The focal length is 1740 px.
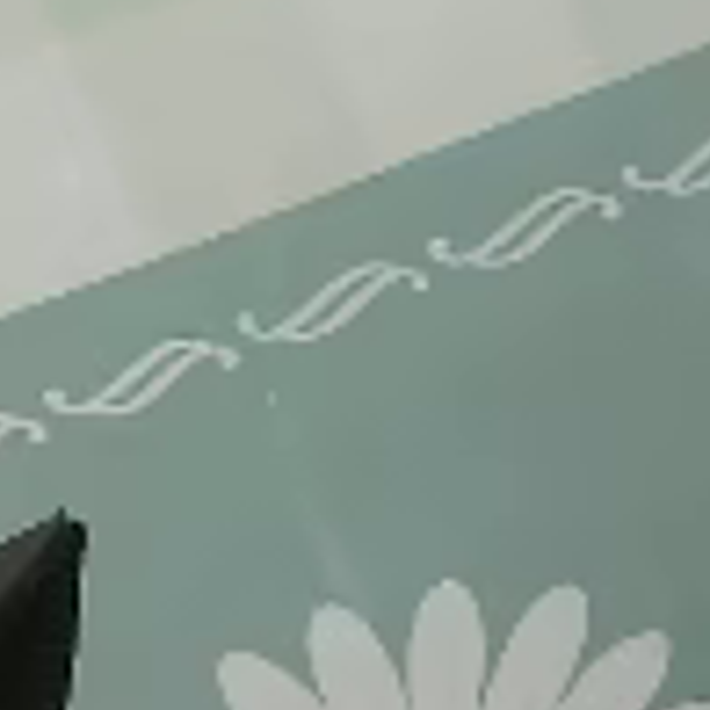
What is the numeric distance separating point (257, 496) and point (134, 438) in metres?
0.02

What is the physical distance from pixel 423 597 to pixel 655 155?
8.8cm

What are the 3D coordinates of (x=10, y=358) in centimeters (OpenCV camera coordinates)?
(-5.6, 0.1, 29.0)

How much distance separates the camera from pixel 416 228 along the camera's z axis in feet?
0.94

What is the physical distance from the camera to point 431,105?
0.915ft

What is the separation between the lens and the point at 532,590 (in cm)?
31.1

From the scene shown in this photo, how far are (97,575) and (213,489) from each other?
0.03 m

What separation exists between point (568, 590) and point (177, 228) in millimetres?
96

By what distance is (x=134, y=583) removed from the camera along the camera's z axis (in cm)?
30.6

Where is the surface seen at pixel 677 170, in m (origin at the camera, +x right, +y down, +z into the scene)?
(0.053, -0.031, 0.286)

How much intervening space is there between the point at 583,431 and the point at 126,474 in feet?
0.26

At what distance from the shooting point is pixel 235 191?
28.2cm

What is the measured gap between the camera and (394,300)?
11.44 inches

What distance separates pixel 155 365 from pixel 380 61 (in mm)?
63

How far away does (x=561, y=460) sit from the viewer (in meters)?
0.30

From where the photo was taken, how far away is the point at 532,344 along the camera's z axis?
11.60 inches

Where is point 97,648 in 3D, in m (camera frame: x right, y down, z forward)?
(-0.045, 0.052, 0.309)

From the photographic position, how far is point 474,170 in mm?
283
